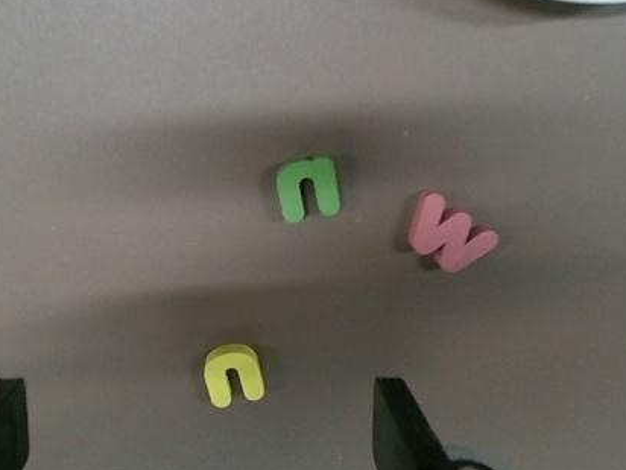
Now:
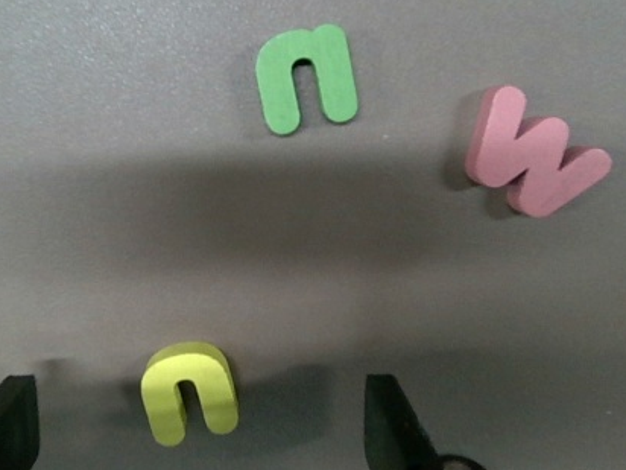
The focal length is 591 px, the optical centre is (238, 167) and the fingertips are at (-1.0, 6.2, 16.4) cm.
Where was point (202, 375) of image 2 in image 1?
[242, 365]
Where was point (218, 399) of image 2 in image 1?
[251, 380]
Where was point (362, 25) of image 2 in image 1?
[344, 152]
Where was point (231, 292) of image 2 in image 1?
[261, 315]
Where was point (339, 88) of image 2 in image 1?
[329, 196]
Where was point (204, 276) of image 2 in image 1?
[243, 305]
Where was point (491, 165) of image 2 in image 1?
[422, 241]
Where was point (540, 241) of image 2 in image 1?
[453, 283]
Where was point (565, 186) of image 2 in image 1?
[469, 253]
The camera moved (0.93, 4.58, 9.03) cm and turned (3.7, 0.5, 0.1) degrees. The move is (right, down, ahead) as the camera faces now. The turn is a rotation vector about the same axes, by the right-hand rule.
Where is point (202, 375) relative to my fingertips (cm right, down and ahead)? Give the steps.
Match in image 1: (242, 365)
Lens distortion: small
Corrected for the turn = (242, 365) rotated by (-3.7, -0.5, -0.1) degrees = (237, 408)
Parallax in x = 237 - 202 = 35 px
Pixels from centre = 237 - 238 = -1 px
Depth = (focal length * move right - pixels from centre * move ahead) / parallax = (591 * 0.93 - (-1) * 9.03) / 35 = (549.63 - (-9.03)) / 35 = 558.66 / 35 = 16.0 cm
Right of the camera = (x - centre x) * depth / focal length = (202 - 238) * 16.0 / 591 = -1.0 cm
Down from the camera = (y - centre y) * depth / focal length = (375 - 167) * 16.0 / 591 = 5.6 cm
Offset = (right, down, depth) - fingertips = (-1.0, 5.6, 16.0) - (-1.0, 6.2, 16.4) = (0.0, -0.6, -0.4) cm
Between the fingers? yes
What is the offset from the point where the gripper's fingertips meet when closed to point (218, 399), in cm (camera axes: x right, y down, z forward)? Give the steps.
Match in image 1: (251, 380)
Lens distortion: small
Corrected for the turn = (251, 380) rotated by (-3.7, -0.5, -0.1) degrees = (247, 424)
Parallax in x = 247 - 218 = 29 px
Pixels from centre = 247 - 238 = 9 px
Depth = (focal length * move right - pixels from centre * move ahead) / parallax = (591 * 0.93 - 9 * 9.03) / 29 = (549.63 - 81.27) / 29 = 468.36 / 29 = 16.2 cm
Right of the camera = (x - centre x) * depth / focal length = (218 - 238) * 16.2 / 591 = -0.5 cm
Down from the camera = (y - centre y) * depth / focal length = (399 - 167) * 16.2 / 591 = 6.4 cm
Offset = (right, down, depth) - fingertips = (-0.5, 6.4, 16.2) - (-1.0, 6.2, 16.4) = (0.5, 0.2, -0.2) cm
Between the fingers? yes
